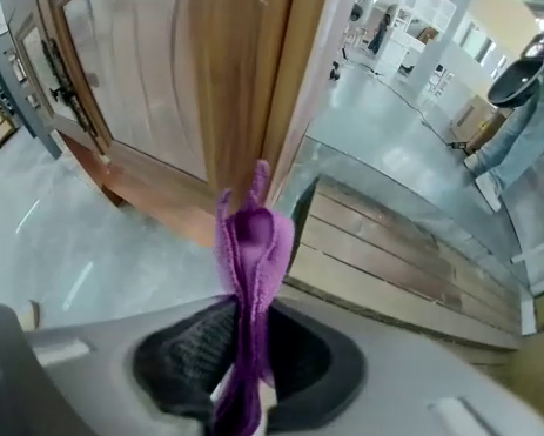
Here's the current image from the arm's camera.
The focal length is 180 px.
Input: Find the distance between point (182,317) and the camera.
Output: 7.0 centimeters
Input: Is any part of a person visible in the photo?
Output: Yes, in the background at the right
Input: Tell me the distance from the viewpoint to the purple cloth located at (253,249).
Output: 11.2 centimeters
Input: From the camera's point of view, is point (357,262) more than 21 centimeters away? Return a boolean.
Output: true
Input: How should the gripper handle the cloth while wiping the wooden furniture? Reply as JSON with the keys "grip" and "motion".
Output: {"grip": "pinch the bunched middle firmly so it doesn't slip out", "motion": "wipe with light, even strokes, keeping the hard jaws off the wood"}
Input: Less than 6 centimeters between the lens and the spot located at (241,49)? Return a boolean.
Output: false
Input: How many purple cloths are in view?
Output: One
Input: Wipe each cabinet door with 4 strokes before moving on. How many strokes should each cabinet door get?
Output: 4 strokes
